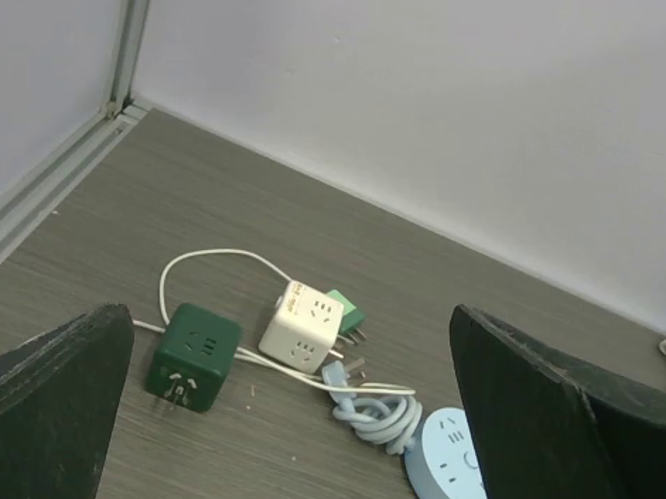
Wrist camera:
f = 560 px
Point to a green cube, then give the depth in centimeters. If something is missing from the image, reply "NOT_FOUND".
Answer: <185, 355>, 40 centimeters
